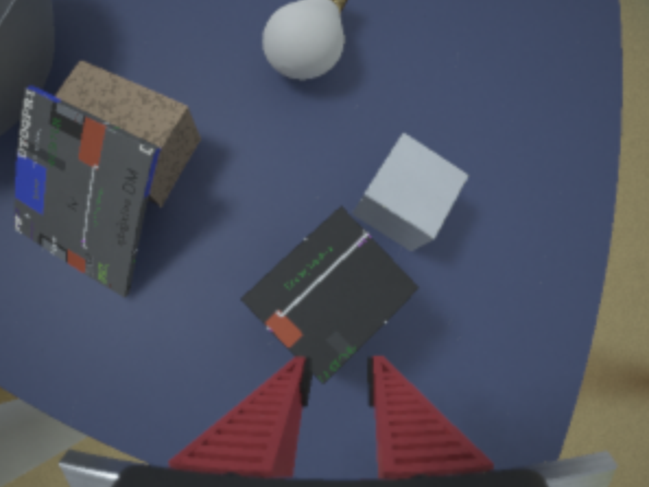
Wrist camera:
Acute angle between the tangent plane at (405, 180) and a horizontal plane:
0°
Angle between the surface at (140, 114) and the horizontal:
0°
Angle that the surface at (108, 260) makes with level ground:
39°
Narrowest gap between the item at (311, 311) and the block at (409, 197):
2.4 centimetres
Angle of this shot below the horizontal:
79°
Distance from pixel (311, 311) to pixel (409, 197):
9.2 centimetres
